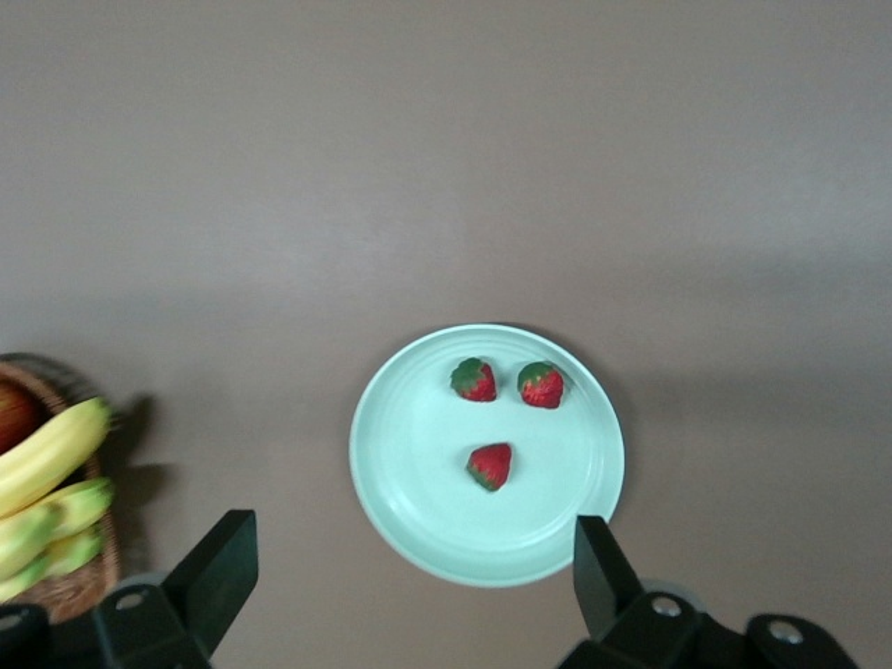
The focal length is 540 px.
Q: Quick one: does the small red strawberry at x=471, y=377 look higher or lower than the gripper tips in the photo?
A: Higher
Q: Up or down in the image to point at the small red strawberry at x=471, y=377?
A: Up
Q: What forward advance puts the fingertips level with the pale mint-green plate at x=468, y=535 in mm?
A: Approximately 252 mm
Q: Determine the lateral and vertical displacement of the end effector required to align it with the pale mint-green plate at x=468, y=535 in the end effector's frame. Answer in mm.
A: 25 mm right, 114 mm down
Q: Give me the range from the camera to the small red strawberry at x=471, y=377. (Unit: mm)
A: Approximately 382 mm
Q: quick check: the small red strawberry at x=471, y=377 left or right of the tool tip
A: Right
